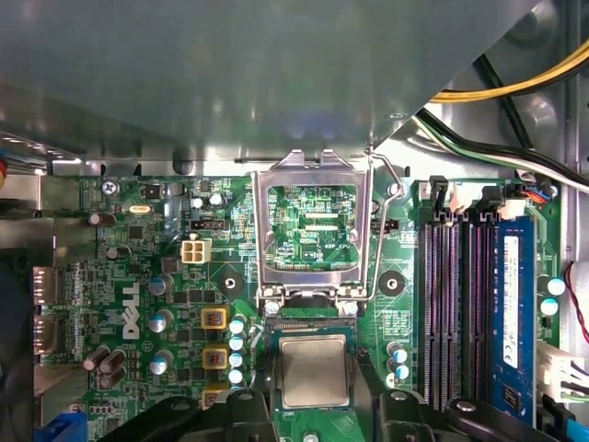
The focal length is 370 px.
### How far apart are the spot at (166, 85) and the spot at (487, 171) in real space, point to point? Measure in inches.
Approximately 6.1 in.

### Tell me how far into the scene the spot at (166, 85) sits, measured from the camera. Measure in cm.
Approximately 8.2 cm.

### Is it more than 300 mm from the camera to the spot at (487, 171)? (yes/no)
No.

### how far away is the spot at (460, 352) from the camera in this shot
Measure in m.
Approximately 0.166 m.

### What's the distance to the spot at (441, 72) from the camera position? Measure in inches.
Approximately 2.9 in.

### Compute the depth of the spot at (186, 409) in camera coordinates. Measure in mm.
Approximately 98 mm.

